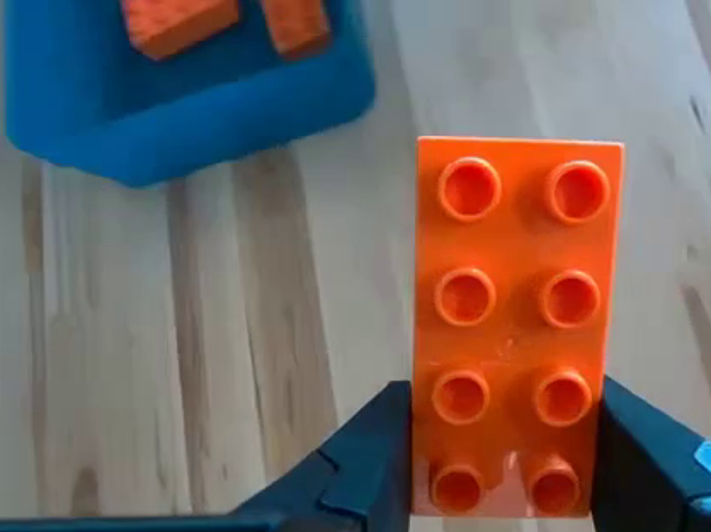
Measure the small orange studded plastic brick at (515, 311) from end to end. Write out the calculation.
True size ≈ 5.8 cm
Edges: (510, 516), (521, 141)
Apparent size = sqrt((521 - 510)^2 + (516 - 141)^2) = 375 px
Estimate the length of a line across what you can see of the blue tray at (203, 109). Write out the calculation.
True size ≈ 18.8 cm
Edges: (5, 93), (373, 93)
Apparent size = 373 - 5 = 368 px
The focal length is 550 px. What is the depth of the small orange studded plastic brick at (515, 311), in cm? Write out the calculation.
Depth = focal length * true size / apparent size = 550 * 5.8 / 375 = 8.5 cm
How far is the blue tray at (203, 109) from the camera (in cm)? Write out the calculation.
Depth = focal length * true size / apparent size = 550 * 18.8 / 368 = 28.1 cm
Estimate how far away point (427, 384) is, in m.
0.086
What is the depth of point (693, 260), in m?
0.267
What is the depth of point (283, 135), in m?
0.314
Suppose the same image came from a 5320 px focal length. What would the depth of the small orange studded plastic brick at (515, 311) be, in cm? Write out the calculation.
Depth = focal length * true size / apparent size = 5320 * 5.8 / 375 = 82.3 cm
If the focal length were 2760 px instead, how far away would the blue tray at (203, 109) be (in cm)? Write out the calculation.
Depth = focal length * true size / apparent size = 2760 * 18.8 / 368 = 141.0 cm
